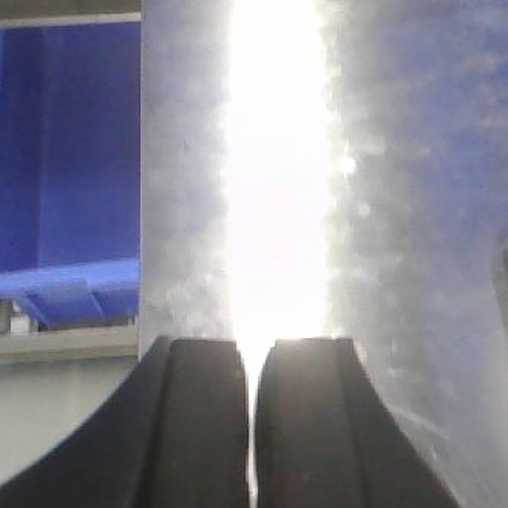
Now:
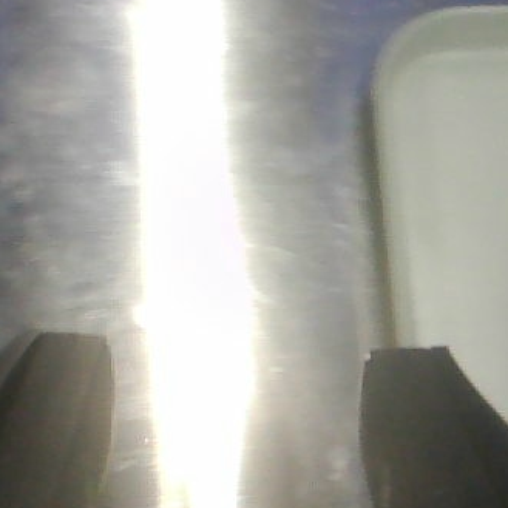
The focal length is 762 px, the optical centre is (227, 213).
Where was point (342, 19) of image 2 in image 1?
[472, 184]
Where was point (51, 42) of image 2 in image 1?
[221, 216]
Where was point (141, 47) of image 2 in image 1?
[297, 215]
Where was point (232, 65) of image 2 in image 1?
[379, 226]
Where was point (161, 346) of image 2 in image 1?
hidden
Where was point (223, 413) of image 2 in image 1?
out of view
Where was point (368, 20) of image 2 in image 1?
[497, 184]
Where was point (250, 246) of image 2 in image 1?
[417, 382]
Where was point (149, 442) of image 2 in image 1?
out of view
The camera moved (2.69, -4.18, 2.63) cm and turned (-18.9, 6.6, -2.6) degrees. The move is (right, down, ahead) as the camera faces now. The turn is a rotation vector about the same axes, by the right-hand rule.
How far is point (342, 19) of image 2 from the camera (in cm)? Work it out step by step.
In image 1: (472, 184)
Lens distortion: small
With the camera's turn undone = (472, 184) rotated by (18.9, -6.6, 2.6) degrees = (397, -66)
Parallax in y = -66 - 19 = -85 px
Pixels from centre = -66 - 213 = -279 px
Depth = (focal length × move down - pixels from centre × move ahead) / parallax = (762 × (-4.18) - (-279) × 2.63) / (-85) = (-3185.16 - (-733.77)) / (-85) = -2451.39 / (-85) = 28.8 cm
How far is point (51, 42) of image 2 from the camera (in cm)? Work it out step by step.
In image 1: (221, 216)
Lens distortion: small
With the camera's turn undone = (221, 216) rotated by (18.9, -6.6, 2.6) degrees = (135, -48)
Parallax in y = -48 - 42 = -90 px
Pixels from centre = -48 - 213 = -261 px
Depth = (focal length × move down - pixels from centre × move ahead) / parallax = (762 × (-4.18) - (-261) × 2.63) / (-90) = (-3185.16 - (-686.43)) / (-90) = -2498.73 / (-90) = 27.8 cm
